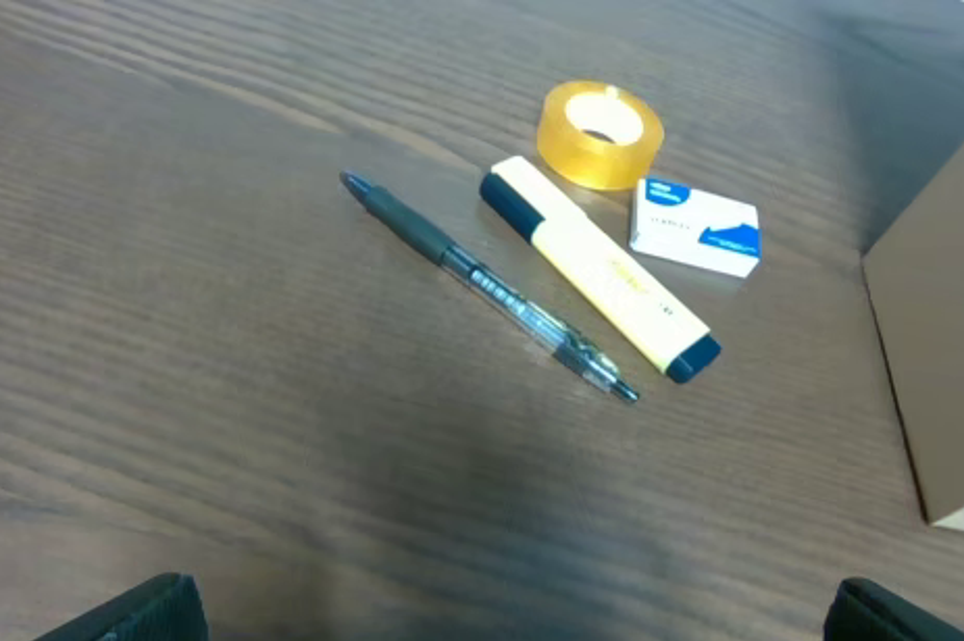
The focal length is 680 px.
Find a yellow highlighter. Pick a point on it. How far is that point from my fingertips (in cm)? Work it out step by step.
Where the fingertips would meet: pixel (503, 614), depth ~ 9.5 cm
Yellow highlighter: pixel (617, 284), depth ~ 25.5 cm
Ahead = object depth - fingertip depth = 25.5 - 9.5 = 16.0 cm
Right of the fingertips ~ 4.1 cm
Down from the fingertips ~ -6.8 cm
Straight-line distance = sqrt(ahead**2 + right**2 + down**2) = sqrt(16.0**2 + 4.1**2 + (-6.8)**2) = 17.9 cm
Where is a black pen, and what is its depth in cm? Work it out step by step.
Position in the image: (552, 331)
Edge pixels: (345, 173), (636, 398)
Span in pixels = sqrt((636 - 345)**2 + (398 - 173)**2) = 368 px
True span ~ 14.4 cm
Distance from the camera = focal length * true span / span in pixels = 680 * 14.4 / 368 = 26.6 cm
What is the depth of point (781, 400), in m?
0.258
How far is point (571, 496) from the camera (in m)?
0.219
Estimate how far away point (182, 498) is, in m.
0.193
